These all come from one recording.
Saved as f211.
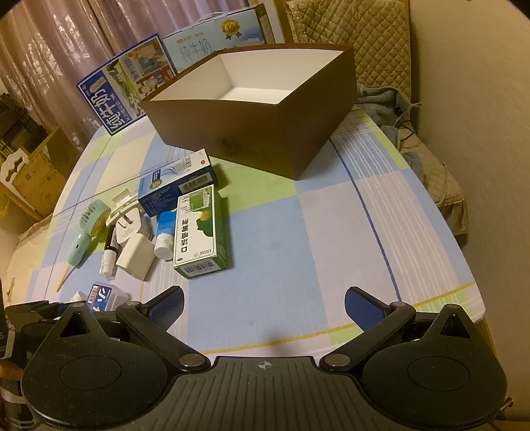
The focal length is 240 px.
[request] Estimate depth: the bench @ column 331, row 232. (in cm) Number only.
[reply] 27.7
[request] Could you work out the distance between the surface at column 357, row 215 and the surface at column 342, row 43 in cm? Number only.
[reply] 66.2
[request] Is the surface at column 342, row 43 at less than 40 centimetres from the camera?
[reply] No.
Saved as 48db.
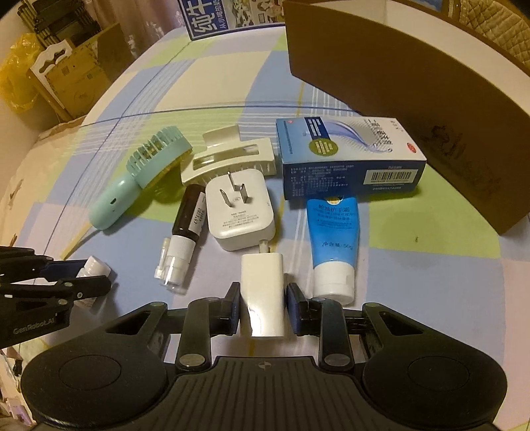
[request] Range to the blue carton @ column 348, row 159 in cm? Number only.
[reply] 16.6
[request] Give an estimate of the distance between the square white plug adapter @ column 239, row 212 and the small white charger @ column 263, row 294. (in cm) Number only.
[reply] 7.9
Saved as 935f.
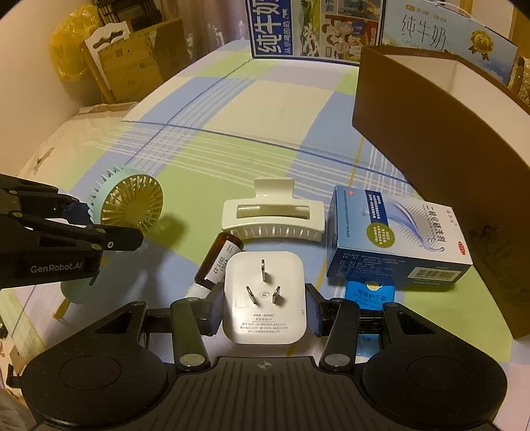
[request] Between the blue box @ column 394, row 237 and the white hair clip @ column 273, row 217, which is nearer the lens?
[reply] blue box
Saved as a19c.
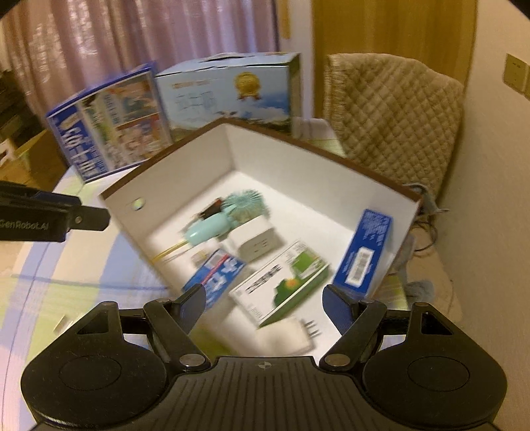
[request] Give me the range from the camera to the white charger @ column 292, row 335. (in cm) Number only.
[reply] 24.8
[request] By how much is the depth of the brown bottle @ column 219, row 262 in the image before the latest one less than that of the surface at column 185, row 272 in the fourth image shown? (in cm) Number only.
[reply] 14.6
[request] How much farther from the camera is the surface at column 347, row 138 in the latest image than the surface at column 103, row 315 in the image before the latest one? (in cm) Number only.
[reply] 38.2
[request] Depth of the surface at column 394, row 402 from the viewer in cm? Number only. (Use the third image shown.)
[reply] 3.9
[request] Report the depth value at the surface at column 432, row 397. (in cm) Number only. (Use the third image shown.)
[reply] 3.7
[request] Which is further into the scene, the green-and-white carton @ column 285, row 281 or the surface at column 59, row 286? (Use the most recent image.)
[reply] surface at column 59, row 286
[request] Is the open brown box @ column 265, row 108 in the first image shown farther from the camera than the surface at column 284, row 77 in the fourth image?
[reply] No.
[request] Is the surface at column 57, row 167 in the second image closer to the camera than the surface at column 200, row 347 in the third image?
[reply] No.
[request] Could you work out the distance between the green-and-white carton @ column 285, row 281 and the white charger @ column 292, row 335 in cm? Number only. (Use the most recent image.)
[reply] 6.3
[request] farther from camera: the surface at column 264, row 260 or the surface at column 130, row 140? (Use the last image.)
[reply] surface at column 130, row 140
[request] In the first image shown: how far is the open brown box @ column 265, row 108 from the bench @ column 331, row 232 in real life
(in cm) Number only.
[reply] 15.7
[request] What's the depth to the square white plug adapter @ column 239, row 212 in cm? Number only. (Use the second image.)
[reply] 18.1
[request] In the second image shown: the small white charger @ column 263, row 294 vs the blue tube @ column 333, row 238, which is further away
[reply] blue tube
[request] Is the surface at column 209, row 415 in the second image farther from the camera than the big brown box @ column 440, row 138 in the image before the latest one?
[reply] No.
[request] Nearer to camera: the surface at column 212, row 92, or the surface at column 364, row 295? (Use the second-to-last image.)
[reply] surface at column 364, row 295
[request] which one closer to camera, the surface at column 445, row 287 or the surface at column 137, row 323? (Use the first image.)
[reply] surface at column 137, row 323
